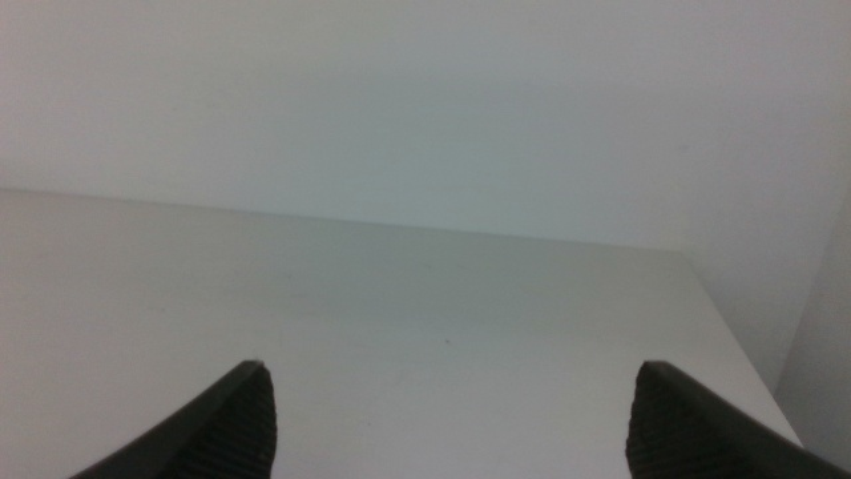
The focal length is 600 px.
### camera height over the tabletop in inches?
10.6 inches.

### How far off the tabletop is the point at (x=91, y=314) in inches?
0.0 inches.

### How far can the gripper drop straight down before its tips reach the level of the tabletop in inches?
7.5 inches.

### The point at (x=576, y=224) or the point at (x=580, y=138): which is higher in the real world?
The point at (x=580, y=138).

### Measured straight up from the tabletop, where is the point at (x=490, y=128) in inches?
4.5 inches.

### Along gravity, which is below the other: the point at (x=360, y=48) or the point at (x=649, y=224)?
The point at (x=649, y=224).

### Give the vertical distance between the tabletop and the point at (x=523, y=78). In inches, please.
6.5 inches.

